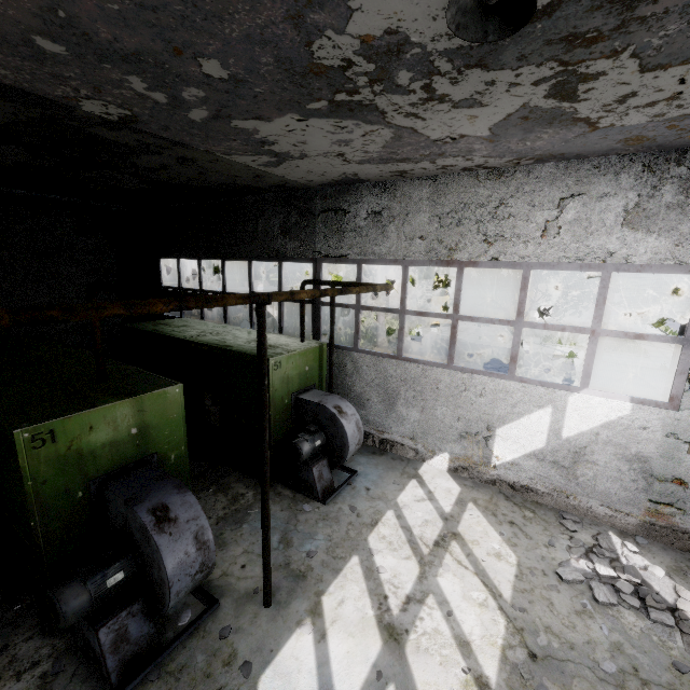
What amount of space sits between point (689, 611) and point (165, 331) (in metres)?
11.7

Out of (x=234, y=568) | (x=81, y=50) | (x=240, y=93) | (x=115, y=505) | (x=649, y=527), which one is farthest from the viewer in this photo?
(x=649, y=527)

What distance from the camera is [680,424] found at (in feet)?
19.9

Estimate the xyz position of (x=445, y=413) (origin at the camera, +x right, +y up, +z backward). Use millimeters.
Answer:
(2445, -1660, -8367)

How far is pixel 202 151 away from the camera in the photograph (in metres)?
6.46

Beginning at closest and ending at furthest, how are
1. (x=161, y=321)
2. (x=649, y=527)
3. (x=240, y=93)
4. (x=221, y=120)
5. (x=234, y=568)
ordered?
(x=240, y=93) < (x=221, y=120) < (x=234, y=568) < (x=649, y=527) < (x=161, y=321)

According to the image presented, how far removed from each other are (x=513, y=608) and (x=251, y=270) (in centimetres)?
1035

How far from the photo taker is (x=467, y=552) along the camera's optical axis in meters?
6.15

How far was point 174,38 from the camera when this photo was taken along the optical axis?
319cm

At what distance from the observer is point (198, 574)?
175 inches

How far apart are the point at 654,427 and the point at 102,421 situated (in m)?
9.02

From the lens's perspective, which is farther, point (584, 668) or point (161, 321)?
point (161, 321)

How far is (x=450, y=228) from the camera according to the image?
7.58 metres

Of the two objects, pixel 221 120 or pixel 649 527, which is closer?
pixel 221 120

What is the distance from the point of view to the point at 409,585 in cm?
546

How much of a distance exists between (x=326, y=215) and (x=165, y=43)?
6092 mm

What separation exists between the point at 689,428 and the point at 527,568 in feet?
12.2

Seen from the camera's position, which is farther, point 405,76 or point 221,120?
point 221,120

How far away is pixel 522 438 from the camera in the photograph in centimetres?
752

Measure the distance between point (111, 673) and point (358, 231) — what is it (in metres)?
8.79

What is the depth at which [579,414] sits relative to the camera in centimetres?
687

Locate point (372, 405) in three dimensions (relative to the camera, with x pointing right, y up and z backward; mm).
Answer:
(755, -1672, -9469)

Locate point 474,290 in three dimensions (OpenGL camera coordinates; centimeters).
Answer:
(411, 172, -1091)
